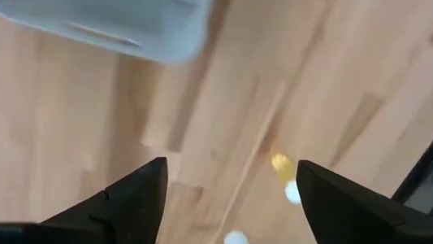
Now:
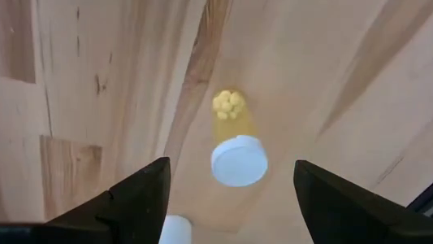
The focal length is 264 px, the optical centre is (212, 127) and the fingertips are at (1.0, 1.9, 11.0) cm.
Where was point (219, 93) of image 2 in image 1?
[276, 155]
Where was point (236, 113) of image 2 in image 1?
[284, 166]
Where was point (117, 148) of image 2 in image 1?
[212, 190]
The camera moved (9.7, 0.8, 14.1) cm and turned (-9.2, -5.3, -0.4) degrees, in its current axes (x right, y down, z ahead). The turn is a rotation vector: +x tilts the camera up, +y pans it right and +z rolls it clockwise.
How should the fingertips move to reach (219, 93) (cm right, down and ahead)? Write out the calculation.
In image 1: (276, 155)
Lens distortion: small
Without the rotation = (276, 155) rotated by (9.2, 5.3, 0.4) degrees = (302, 113)
Disparity in x = 302 - 219 = 83 px
Pixels from centre = 302 - 212 = 90 px
Depth = (focal length · move right - pixels from centre · move ahead) / disparity = (264 · 9.7 - 90 · 14.1) / 83 = (2560.8 - 1269) / 83 = 1291.8 / 83 = 15.6 cm
Right of the camera = (x - centre x) · depth / focal length = (219 - 212) · 15.6 / 264 = 0.4 cm
Down from the camera = (y - centre y) · depth / focal length = (93 - 127) · 15.6 / 264 = -2.0 cm
From the fingertips = (right, down, depth) - fingertips = (0.4, -2.0, 15.6) - (1.0, 1.9, 11.0) = (-0.6, -3.9, 4.6) cm
Between the fingers? no
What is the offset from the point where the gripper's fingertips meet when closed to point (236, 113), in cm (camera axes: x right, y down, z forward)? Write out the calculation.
In image 1: (284, 166)
Lens distortion: small
Without the rotation = (284, 166) rotated by (9.2, 5.3, 0.4) degrees = (310, 124)
Disparity in x = 310 - 236 = 74 px
Pixels from centre = 310 - 212 = 98 px
Depth = (focal length · move right - pixels from centre · move ahead) / disparity = (264 · 9.7 - 98 · 14.1) / 74 = (2560.8 - 1381.8) / 74 = 1179 / 74 = 15.9 cm
Right of the camera = (x - centre x) · depth / focal length = (236 - 212) · 15.9 / 264 = 1.4 cm
Down from the camera = (y - centre y) · depth / focal length = (113 - 127) · 15.9 / 264 = -0.8 cm
From the fingertips = (right, down, depth) - fingertips = (1.4, -0.8, 15.9) - (1.0, 1.9, 11.0) = (0.4, -2.7, 4.9) cm
Between the fingers? no
